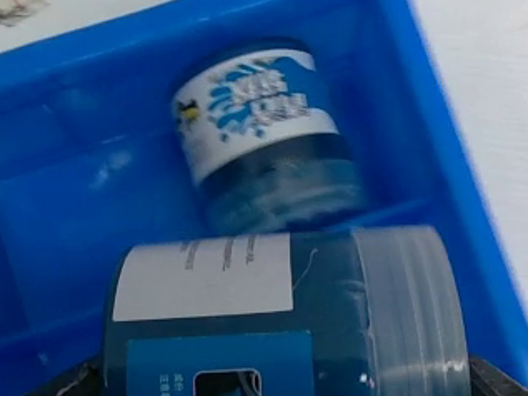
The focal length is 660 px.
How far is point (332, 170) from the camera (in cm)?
24.2
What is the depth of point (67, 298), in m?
0.292
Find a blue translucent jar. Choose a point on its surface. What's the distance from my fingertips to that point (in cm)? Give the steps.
Where the fingertips would meet: pixel (292, 366), depth ≈ 14.9 cm
Blue translucent jar: pixel (270, 162), depth ≈ 24.0 cm
Forward = object depth - fingertip depth = 24.0 - 14.9 = 9.1 cm
Right of the fingertips ≈ -1.1 cm
Down from the fingertips ≈ -6.4 cm
Straight-line distance = √(forward² + right² + down²) = √(9.1² + (-1.1)² + (-6.4)²) = 11.2 cm
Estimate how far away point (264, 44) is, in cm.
24.4
